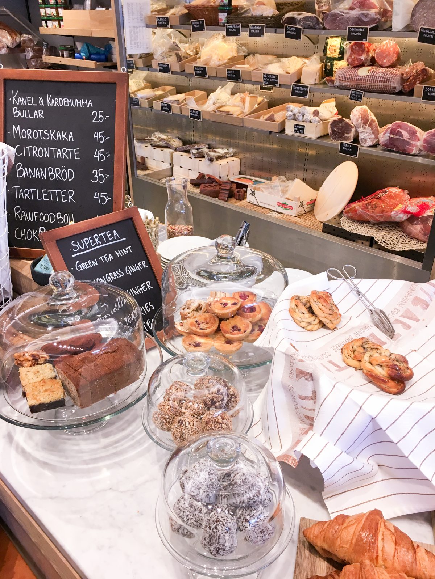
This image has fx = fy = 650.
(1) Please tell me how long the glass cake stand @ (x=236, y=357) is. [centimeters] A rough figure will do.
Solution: 27 cm, roughly.
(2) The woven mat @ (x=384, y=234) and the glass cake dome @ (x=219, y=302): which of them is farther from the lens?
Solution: The woven mat is the farther one.
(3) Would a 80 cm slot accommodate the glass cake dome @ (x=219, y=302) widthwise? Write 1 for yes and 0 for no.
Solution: 1
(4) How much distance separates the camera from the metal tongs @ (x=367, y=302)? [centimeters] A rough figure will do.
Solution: Close to 148 cm.
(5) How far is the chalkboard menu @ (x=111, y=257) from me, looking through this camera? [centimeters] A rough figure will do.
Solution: Roughly 164 cm.
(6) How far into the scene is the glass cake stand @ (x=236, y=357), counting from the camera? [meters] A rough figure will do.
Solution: Approximately 1.46 m.
